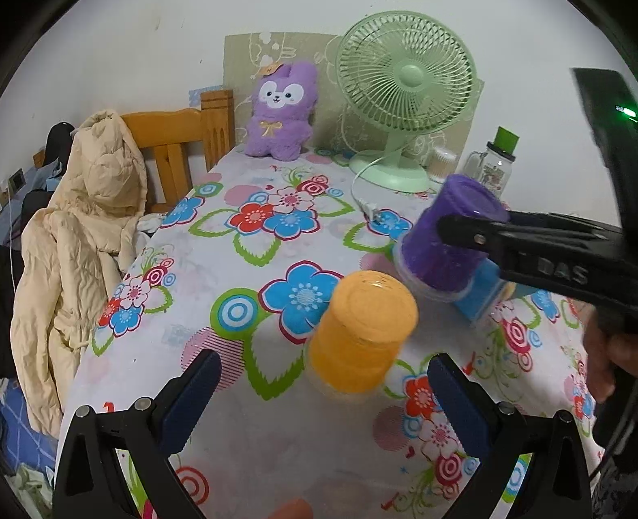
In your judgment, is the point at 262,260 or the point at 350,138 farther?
the point at 350,138

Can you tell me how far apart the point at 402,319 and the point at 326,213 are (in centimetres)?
23.7

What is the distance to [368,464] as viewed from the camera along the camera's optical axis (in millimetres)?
131

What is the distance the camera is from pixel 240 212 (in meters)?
0.331

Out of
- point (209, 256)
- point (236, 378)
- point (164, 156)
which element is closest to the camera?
point (236, 378)

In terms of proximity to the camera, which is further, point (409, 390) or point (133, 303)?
point (133, 303)

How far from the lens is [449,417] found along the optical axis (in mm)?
77

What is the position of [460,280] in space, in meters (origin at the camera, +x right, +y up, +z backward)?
(0.107, -0.014, -0.167)

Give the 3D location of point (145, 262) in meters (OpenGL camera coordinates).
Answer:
(-0.206, 0.000, -0.245)

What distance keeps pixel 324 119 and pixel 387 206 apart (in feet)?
0.936

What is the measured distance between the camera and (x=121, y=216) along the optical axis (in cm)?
49.4

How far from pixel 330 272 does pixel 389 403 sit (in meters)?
0.146

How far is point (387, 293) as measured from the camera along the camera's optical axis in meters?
0.147

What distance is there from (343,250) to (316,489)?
0.246 meters

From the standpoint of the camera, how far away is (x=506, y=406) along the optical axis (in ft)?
0.183

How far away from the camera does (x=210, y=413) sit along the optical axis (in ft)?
0.484

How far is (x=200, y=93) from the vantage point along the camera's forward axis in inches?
17.76

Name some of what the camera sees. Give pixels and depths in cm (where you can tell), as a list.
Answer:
- purple plush toy (279,110): 41.3 cm
- beige coat (85,224)
- green desk fan (405,90): 27.8 cm
- flowered tablecloth (247,289): 23.7 cm
- glass jar (492,171)
- wooden chair (174,134): 48.3 cm
